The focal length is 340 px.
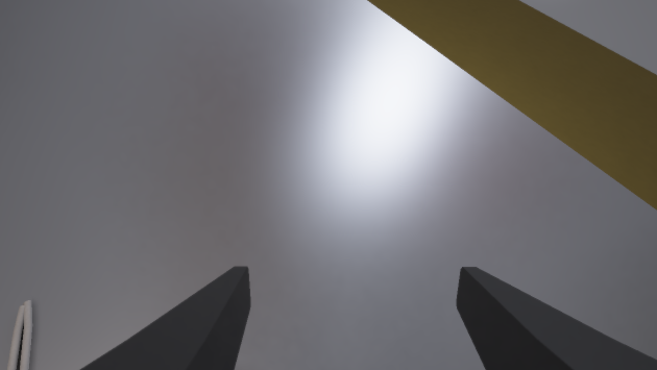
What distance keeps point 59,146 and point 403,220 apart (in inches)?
9.48

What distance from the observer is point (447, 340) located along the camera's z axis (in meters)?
0.19

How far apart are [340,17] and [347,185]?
0.30 m

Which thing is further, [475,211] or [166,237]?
[475,211]

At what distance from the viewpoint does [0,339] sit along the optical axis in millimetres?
153

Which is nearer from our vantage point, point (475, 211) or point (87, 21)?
point (475, 211)

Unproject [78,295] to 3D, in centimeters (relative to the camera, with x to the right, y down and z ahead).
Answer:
(-12.6, 5.6, 17.1)

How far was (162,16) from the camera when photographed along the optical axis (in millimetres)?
363

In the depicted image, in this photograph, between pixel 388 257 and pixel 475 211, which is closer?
pixel 388 257

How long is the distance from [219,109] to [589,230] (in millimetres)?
321

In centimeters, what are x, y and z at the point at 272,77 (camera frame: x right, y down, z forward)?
(-5.4, -10.5, 32.9)

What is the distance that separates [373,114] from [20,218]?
268mm

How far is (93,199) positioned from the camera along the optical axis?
0.21 metres

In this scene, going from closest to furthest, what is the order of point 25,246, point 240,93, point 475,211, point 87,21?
point 25,246, point 475,211, point 240,93, point 87,21

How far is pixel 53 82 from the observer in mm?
265

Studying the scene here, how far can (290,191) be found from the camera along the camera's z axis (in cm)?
24.1

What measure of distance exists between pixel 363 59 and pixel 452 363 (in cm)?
31.6

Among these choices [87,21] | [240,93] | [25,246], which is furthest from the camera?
[87,21]

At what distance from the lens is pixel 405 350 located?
18.5 centimetres

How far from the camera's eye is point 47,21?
1.038 feet

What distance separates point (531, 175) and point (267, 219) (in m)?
0.24

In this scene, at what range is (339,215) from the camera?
0.24 m

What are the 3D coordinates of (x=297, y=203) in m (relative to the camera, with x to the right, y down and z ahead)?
(-0.021, 0.013, 0.235)
